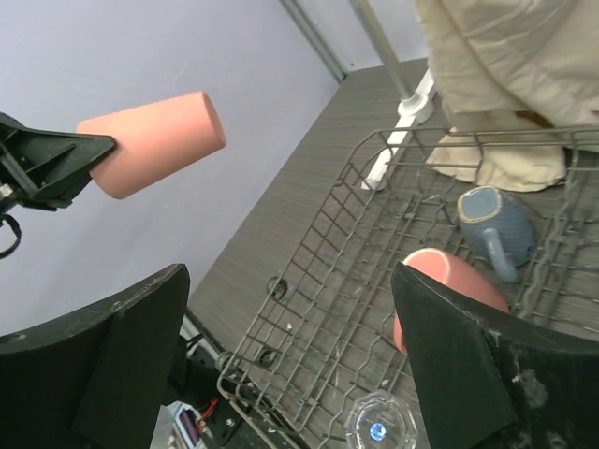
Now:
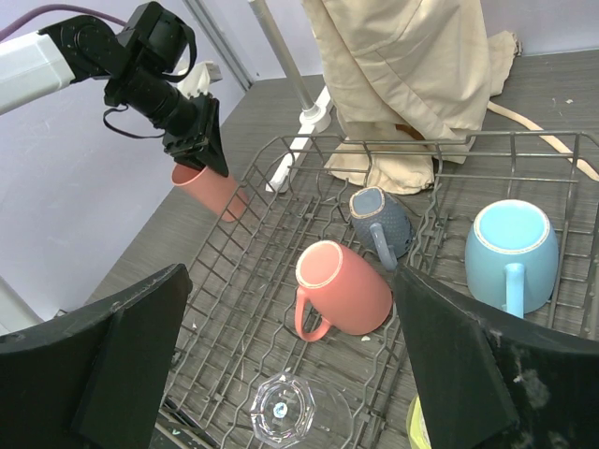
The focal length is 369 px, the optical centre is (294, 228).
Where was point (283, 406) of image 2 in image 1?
[380, 428]
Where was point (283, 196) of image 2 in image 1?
[380, 194]
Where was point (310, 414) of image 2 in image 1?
[411, 442]
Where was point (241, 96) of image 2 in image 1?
[335, 89]
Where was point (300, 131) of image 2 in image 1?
[399, 123]
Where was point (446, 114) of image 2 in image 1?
[587, 94]
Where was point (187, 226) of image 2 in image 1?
[283, 225]
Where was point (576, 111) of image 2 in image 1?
out of view
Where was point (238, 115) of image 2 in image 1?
[331, 109]
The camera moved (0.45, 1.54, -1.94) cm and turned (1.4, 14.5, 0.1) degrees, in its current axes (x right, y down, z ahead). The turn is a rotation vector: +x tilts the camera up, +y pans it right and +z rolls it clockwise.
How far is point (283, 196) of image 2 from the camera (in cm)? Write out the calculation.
Match in image 1: (380, 194)
Lens distortion: small
Without the rotation = (380, 194) rotated by (-1.4, -14.5, -0.1) degrees = (285, 204)
Disparity in y = 204 - 196 = 8 px, too small to triangulate
Depth ~ 65.0 cm
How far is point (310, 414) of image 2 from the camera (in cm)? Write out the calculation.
Match in image 1: (411, 442)
Lens distortion: small
Without the rotation = (411, 442) rotated by (-1.4, -14.5, -0.1) degrees = (315, 444)
Disparity in y = 444 - 414 = 30 px
Pixels from centre = 444 - 228 = 216 px
Depth = (focal length * move down - pixels from centre * move ahead) / disparity = (369 * 1.54 - 216 * (-1.94)) / 30 = (568.26 - (-419.04)) / 30 = 987.3 / 30 = 32.9 cm
